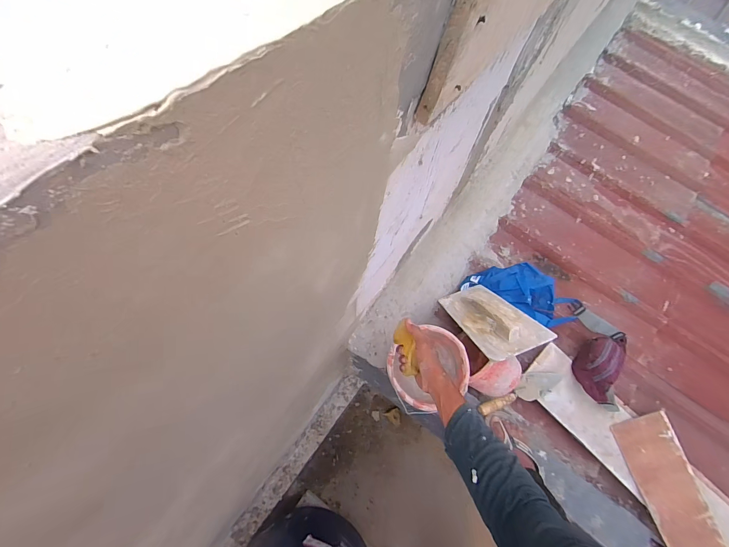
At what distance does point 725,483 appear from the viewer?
116.2 cm

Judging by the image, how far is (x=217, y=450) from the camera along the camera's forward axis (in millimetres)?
579

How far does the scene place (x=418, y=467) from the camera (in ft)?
6.004

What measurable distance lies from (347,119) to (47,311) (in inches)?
9.17

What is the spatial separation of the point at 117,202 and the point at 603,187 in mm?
1804

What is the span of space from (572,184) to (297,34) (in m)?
1.632

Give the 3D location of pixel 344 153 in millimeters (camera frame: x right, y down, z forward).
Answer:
(-19, -111, 312)

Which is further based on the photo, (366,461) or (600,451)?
(366,461)

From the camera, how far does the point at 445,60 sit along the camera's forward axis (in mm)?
343

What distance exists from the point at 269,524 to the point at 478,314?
4.773ft

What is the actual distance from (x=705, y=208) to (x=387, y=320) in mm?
1621

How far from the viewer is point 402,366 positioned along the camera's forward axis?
690 millimetres

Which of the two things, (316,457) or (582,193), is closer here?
(582,193)

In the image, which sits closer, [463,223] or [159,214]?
[159,214]

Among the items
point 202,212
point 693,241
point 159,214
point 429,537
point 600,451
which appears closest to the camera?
point 159,214

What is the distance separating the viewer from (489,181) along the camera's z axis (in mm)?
1360

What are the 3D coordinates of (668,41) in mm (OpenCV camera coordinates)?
(1720, -1311, 1908)

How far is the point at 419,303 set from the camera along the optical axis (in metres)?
1.203

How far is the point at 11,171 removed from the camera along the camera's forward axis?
0.124 metres

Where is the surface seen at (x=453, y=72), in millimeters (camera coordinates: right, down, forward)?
(96, -218, 364)

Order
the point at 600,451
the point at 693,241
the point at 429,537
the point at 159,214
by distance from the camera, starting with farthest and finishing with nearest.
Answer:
1. the point at 429,537
2. the point at 693,241
3. the point at 600,451
4. the point at 159,214

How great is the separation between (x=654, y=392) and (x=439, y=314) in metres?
0.796

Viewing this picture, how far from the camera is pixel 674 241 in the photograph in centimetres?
143.0
